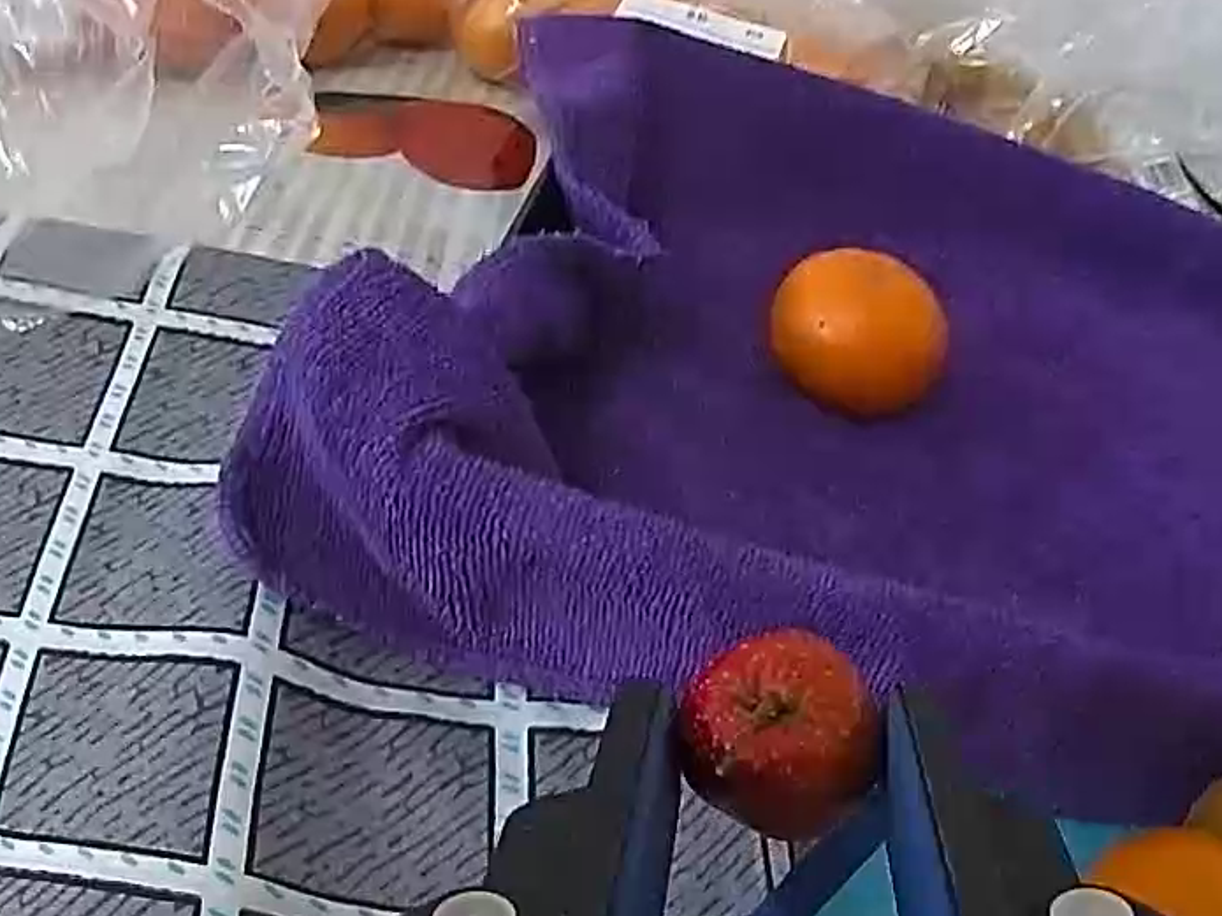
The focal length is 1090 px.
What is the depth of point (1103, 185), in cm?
32.7
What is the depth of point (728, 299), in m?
0.26
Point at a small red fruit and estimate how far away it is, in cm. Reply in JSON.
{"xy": [779, 726], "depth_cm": 10.8}
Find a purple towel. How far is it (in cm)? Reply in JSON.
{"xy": [1076, 484], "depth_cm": 25.3}
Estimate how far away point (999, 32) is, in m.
0.38
